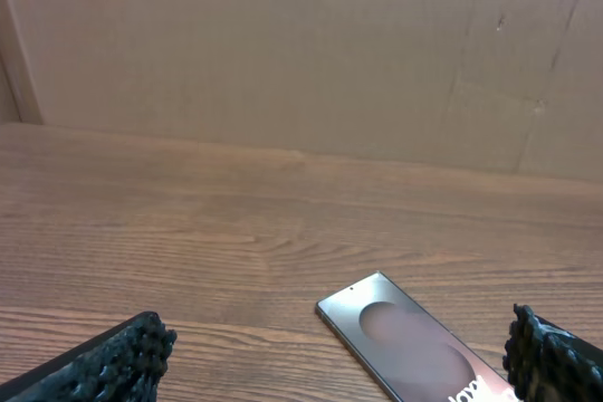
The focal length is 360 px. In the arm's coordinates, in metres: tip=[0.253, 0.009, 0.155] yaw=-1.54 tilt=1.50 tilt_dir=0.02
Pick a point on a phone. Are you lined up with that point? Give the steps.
Phone: at (423, 366)
Going straight down, the gripper lands: below the image
Error right in the image: about 0.083 m
Error up in the image: about 0.109 m
Image right, in the arm's axes = (cos(yaw), sin(yaw)) = (cos(-1.54), sin(-1.54)) = (0.031, -1.000)
Image up, in the arm's axes = (-sin(yaw), cos(yaw)) = (1.000, 0.031)
Move = error right * image right + error up * image up = 0.083 * (0.031, -1.000) + 0.109 * (1.000, 0.031) = (0.112, -0.080) m
Target = tip + move = (0.253, 0.009) + (0.112, -0.080) = (0.365, -0.071) m
Distance to move = sqrt(0.112^2 + (-0.080)^2) = 0.138 m
Lined up (within 0.02 m)? 0.138 >= 0.02, so no
